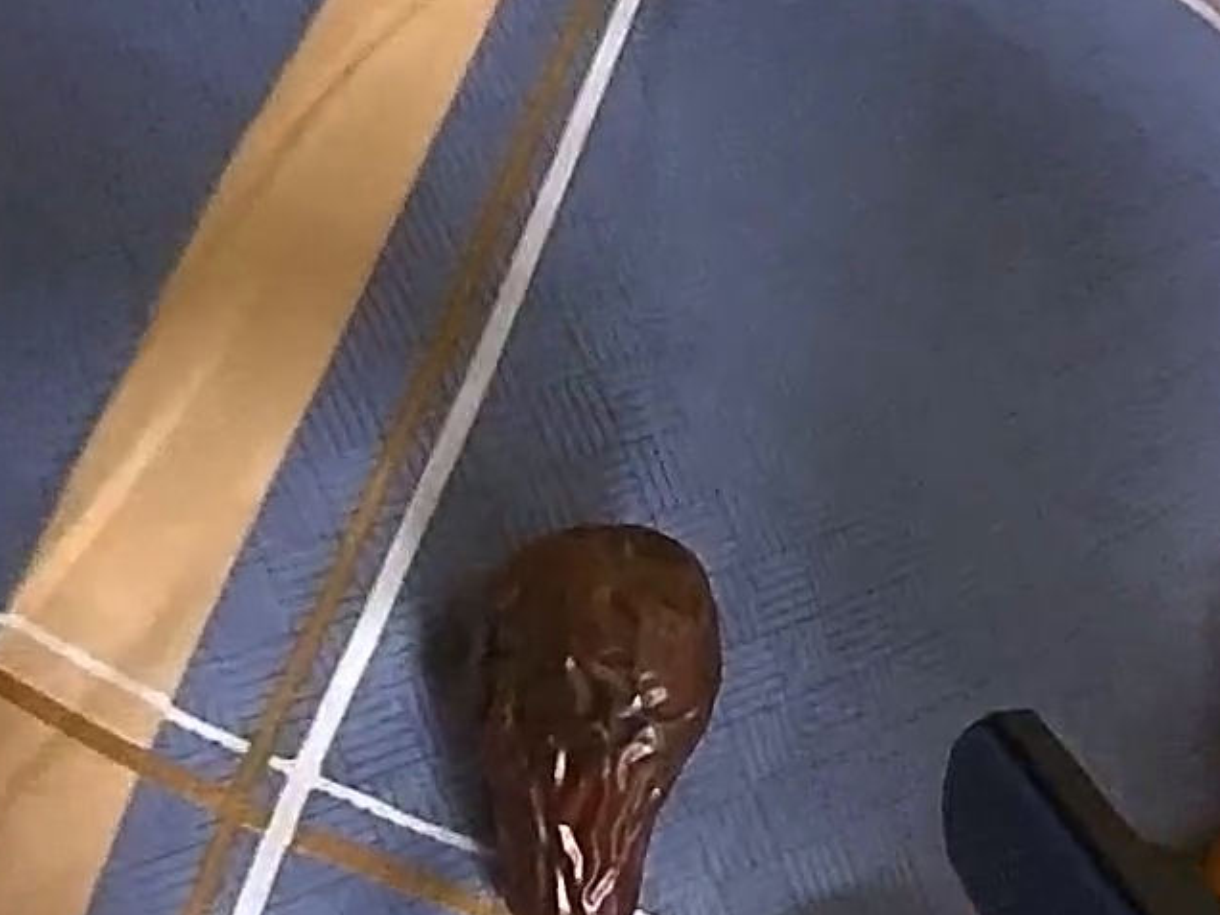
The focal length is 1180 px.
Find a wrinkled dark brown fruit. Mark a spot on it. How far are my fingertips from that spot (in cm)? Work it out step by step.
Where the fingertips would meet: at (450, 671), depth ~ 13.1 cm
Wrinkled dark brown fruit: at (601, 639), depth ~ 13.2 cm
Forward = object depth - fingertip depth = 13.2 - 13.1 = 0.1 cm
Right of the fingertips ~ 1.7 cm
Down from the fingertips ~ -0.3 cm
Straight-line distance = sqrt(forward**2 + right**2 + down**2) = sqrt(0.1**2 + 1.7**2 + (-0.3)**2) = 1.7 cm
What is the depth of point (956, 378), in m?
0.18
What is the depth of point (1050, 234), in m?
0.20
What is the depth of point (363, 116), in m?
0.18
